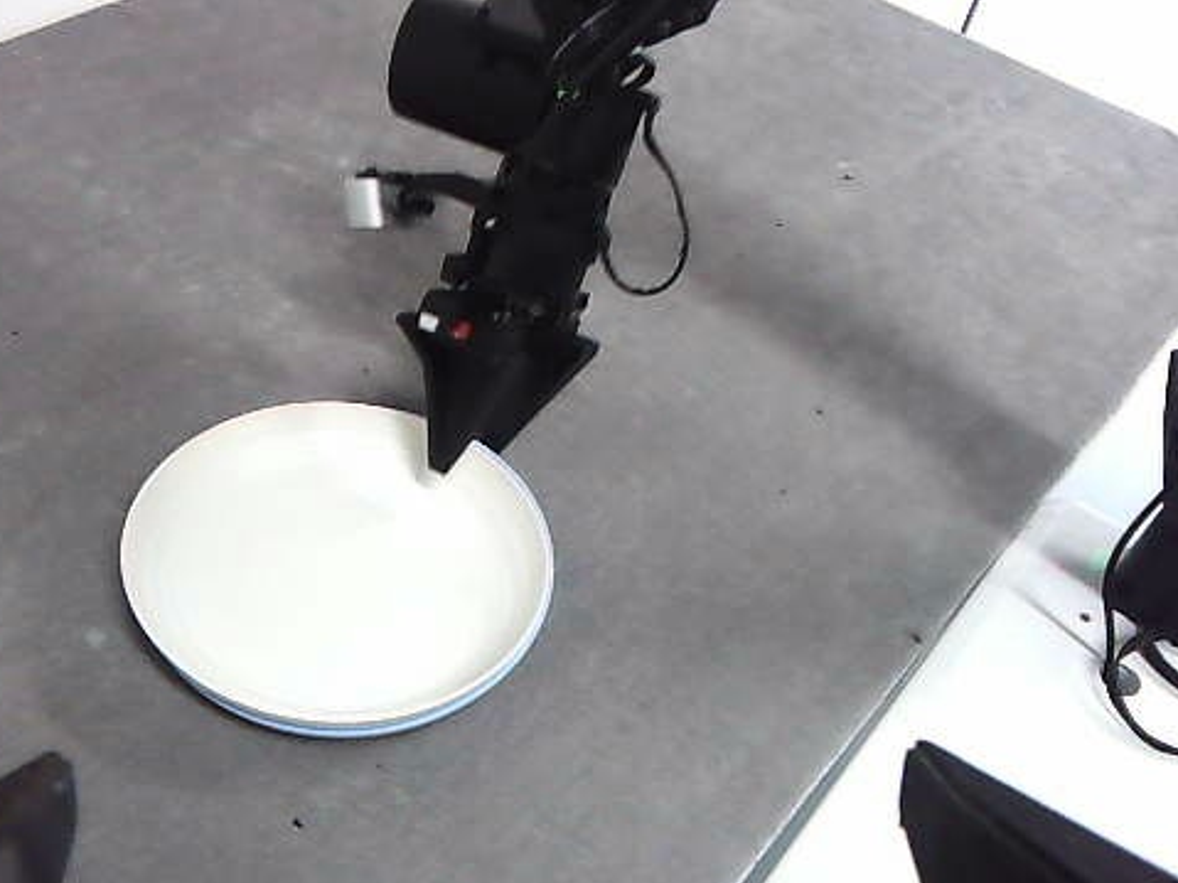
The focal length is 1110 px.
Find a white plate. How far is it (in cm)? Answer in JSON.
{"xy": [335, 589], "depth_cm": 55.3}
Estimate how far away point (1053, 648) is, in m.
0.572
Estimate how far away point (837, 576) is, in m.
0.593
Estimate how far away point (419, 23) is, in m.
0.494
